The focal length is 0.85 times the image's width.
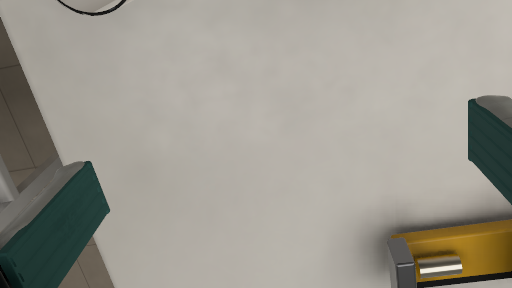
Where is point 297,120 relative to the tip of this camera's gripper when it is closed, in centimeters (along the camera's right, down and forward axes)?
(3.3, -2.8, 25.5)

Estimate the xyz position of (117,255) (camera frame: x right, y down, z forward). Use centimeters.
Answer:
(-16.0, 12.9, 50.8)

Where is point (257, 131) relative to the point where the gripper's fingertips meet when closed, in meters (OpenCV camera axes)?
(-0.006, -0.018, 0.262)

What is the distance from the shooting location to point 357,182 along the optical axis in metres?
0.45

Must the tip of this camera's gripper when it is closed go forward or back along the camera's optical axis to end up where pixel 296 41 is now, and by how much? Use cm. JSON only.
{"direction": "forward", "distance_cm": 22.4}

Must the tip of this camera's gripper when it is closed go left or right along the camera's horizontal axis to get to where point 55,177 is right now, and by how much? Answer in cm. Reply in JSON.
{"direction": "left", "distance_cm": 8.4}

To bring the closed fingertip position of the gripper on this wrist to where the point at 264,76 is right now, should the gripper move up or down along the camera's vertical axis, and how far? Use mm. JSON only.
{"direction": "up", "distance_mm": 69}

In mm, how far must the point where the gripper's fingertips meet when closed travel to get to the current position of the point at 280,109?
255

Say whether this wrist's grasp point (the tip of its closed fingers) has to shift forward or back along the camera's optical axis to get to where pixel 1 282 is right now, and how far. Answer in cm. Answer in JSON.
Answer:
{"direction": "back", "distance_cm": 4.5}

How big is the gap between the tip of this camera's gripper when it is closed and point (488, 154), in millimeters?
75

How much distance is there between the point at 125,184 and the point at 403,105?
29.4cm

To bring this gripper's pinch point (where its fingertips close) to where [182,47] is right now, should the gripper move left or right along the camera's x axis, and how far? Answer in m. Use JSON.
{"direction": "left", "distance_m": 0.075}

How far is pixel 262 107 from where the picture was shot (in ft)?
1.39

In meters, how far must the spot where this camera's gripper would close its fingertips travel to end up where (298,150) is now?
0.27

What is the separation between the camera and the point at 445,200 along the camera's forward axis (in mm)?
456

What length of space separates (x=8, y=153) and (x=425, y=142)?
49.36 inches

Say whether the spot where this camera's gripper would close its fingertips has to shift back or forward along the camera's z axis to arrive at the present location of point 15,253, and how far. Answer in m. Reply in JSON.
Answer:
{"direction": "back", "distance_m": 0.045}

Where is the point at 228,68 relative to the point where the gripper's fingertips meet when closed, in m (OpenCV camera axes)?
(-0.033, -0.076, 0.237)

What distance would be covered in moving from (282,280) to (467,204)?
0.22m

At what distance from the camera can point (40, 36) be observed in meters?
0.41
